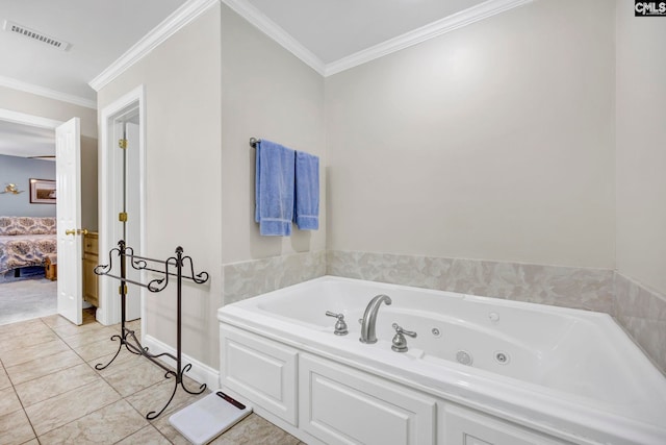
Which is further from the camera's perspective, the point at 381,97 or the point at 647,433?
the point at 381,97

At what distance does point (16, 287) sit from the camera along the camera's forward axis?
4.36 meters

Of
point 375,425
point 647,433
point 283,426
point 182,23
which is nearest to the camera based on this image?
point 647,433

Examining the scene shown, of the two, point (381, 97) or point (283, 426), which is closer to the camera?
point (283, 426)

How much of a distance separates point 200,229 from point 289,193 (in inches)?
26.2

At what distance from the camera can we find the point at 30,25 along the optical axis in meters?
2.04

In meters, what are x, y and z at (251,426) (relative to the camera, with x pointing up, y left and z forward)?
(-1.05, 0.42, 1.51)

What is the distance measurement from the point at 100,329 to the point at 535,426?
3.41 metres

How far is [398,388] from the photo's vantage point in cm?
109

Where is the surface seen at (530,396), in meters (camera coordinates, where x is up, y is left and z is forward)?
(-0.52, -0.59, 0.88)

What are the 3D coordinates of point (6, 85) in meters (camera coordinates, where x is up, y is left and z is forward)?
(1.30, 3.11, 2.78)

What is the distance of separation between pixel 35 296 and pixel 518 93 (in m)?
5.76

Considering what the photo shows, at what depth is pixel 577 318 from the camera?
5.09ft

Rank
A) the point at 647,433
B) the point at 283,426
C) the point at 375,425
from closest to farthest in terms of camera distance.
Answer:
the point at 647,433 → the point at 375,425 → the point at 283,426

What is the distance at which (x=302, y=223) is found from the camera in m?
2.28

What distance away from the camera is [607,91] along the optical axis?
1567mm

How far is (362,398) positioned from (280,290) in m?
1.08

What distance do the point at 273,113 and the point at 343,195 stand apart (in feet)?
2.91

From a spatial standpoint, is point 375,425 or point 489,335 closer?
point 375,425

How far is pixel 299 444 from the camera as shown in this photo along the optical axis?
1.39m

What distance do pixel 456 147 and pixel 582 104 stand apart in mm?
675

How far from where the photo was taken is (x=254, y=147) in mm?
1969

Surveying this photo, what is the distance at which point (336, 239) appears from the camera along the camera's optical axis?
262 cm
